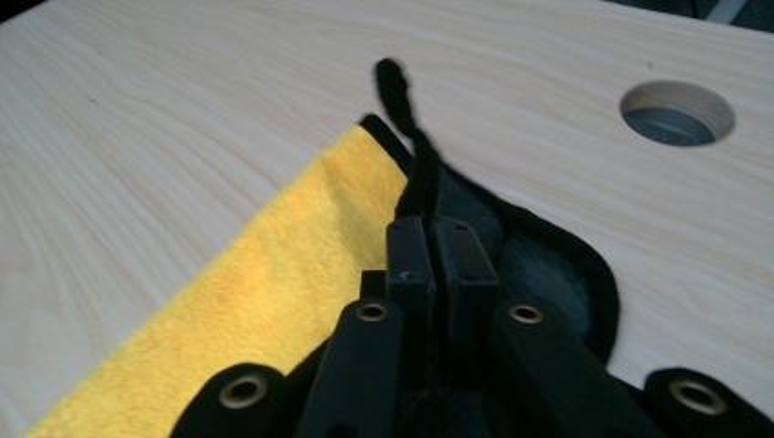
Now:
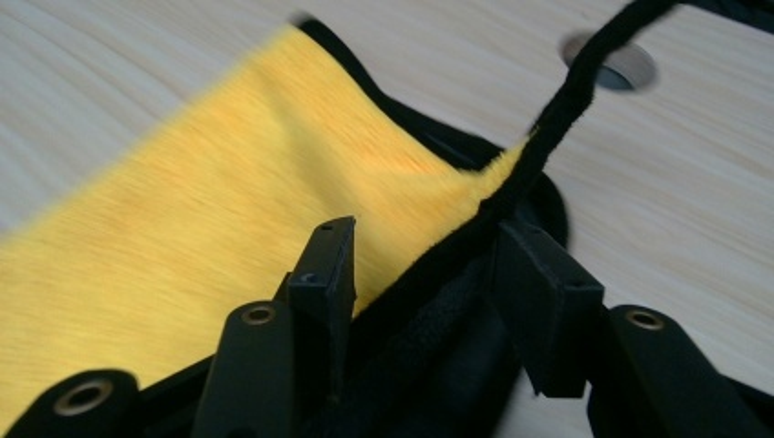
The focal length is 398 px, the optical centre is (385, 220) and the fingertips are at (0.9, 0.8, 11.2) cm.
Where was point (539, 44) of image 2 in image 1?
[599, 104]
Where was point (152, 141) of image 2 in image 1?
[248, 229]
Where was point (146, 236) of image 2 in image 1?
[244, 307]
